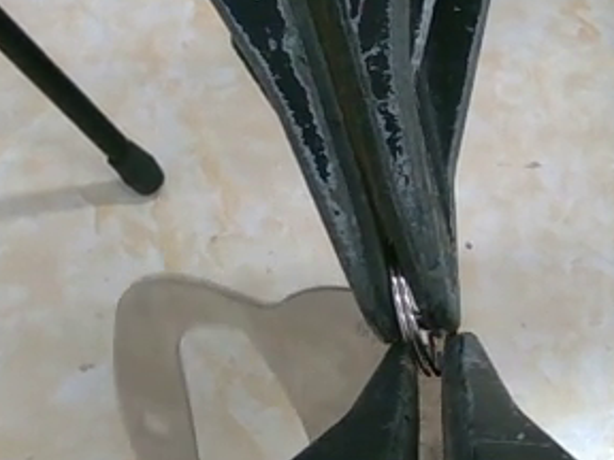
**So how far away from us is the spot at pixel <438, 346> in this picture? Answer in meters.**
0.139 meters

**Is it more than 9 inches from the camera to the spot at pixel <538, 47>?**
Yes

